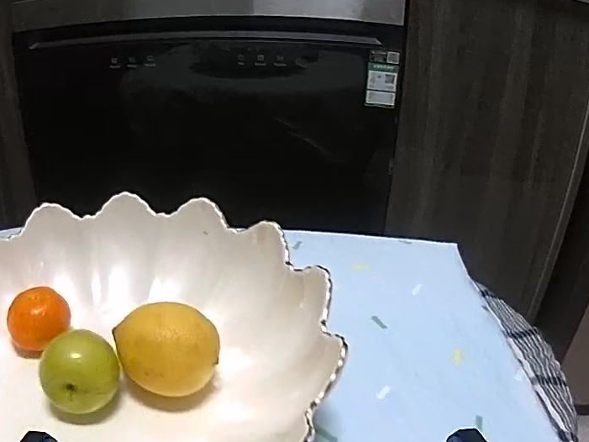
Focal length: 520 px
For the apple to be deleted by the crop, which half of the frame should be trimmed off, left or right?
Left
Pushing it away from the image centre, which direction does the apple go: right or left?
Left
